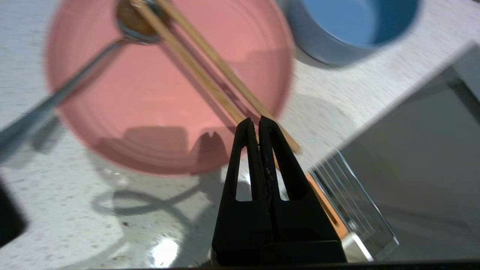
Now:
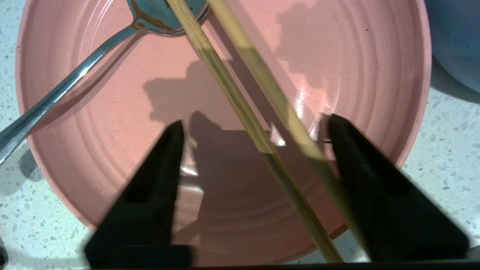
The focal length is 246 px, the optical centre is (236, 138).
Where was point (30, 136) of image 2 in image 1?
[56, 110]
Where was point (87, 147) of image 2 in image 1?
[95, 119]
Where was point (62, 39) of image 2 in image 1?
[68, 48]
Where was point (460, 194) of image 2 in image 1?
[329, 118]
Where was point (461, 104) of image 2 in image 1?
[320, 71]
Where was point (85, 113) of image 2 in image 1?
[89, 97]
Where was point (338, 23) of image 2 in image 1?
[248, 30]
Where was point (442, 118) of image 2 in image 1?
[311, 78]
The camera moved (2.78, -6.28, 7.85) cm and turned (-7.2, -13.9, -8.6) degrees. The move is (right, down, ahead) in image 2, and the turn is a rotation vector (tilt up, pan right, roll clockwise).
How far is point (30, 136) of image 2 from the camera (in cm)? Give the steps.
Match in image 1: (56, 110)
Lens distortion: small
With the camera's turn undone = (56, 110) rotated by (7.2, 13.9, 8.6) degrees = (139, 64)
Disparity in x = 139 - 30 = 109 px
Pixels from centre = 139 - 236 = -97 px
Depth = (focal length · move right - pixels from centre · move ahead) / disparity = (246 · 2.78 - (-97) · 7.85) / 109 = (683.88 - (-761.45)) / 109 = 1445.33 / 109 = 13.3 cm
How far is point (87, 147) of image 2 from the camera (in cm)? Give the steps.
Match in image 1: (95, 119)
Lens distortion: small
With the camera's turn undone = (95, 119) rotated by (7.2, 13.9, 8.6) degrees = (170, 76)
Disparity in x = 170 - 87 = 83 px
Pixels from centre = 170 - 236 = -66 px
Depth = (focal length · move right - pixels from centre · move ahead) / disparity = (246 · 2.78 - (-66) · 7.85) / 83 = (683.88 - (-518.1)) / 83 = 1201.98 / 83 = 14.5 cm
